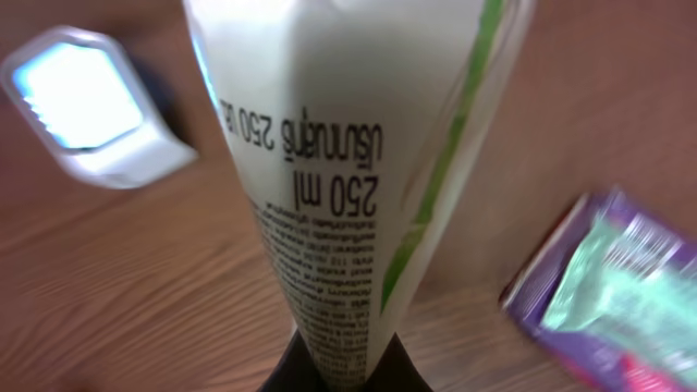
quick q: the spot at x=190, y=109 under 20 cm from the cam?
=> nope
Out of the spot at x=555, y=352 and the spot at x=179, y=267, which one is the farther away?
=> the spot at x=179, y=267
Between the spot at x=569, y=131 and the spot at x=49, y=231, which is at greater depth?
=> the spot at x=49, y=231
Tell me how far into the scene the spot at x=600, y=318 sits, measured from the camera. [cm]
=> around 29.1 cm
